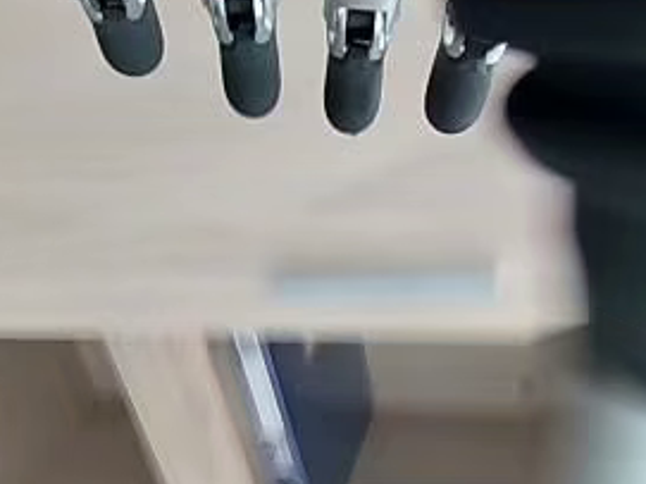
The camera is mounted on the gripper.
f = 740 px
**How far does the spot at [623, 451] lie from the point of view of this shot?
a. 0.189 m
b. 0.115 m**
b

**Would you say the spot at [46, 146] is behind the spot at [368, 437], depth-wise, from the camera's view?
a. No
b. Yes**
a

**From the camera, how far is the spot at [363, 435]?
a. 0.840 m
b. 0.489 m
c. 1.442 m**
a

